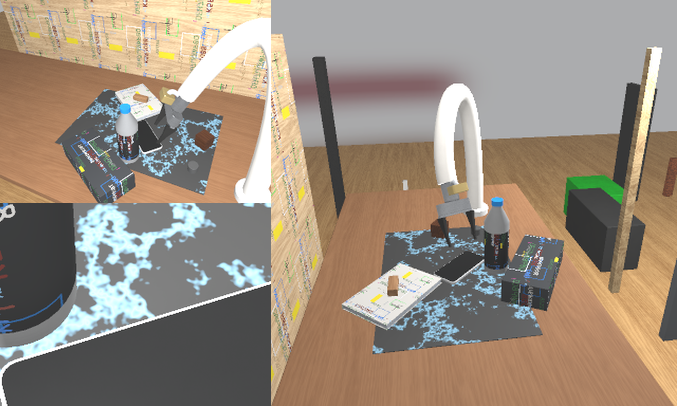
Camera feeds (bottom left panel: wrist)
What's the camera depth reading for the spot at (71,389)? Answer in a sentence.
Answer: From the look of it, the spot at (71,389) is 182 millimetres from the camera.
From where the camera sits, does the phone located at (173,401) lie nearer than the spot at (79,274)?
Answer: yes
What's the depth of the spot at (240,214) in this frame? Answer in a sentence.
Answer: Measured from the camera, the spot at (240,214) is 248 millimetres away.
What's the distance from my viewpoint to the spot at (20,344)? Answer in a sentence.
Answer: Seen from the camera, the spot at (20,344) lies at a depth of 197 millimetres.
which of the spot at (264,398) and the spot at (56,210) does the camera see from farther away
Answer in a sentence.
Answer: Comparing the spot at (56,210) and the spot at (264,398), the more distant object is the spot at (264,398).
